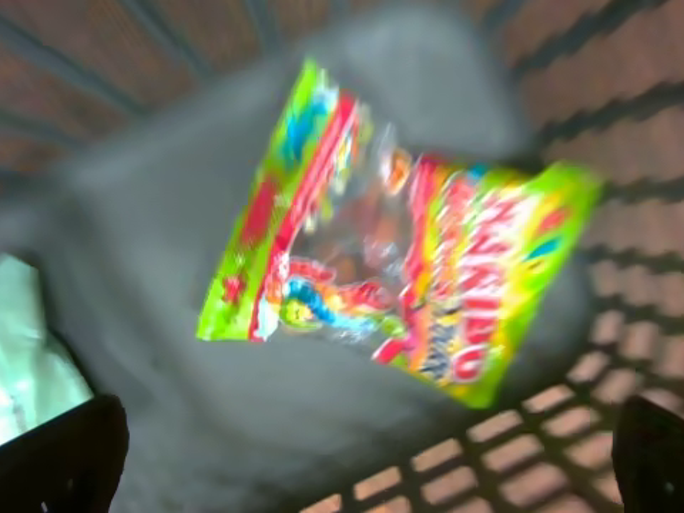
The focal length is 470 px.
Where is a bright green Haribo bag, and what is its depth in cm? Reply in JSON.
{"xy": [395, 257], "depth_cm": 24.9}
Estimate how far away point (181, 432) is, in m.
0.270
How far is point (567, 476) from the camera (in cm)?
20.7
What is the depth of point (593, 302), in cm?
26.1
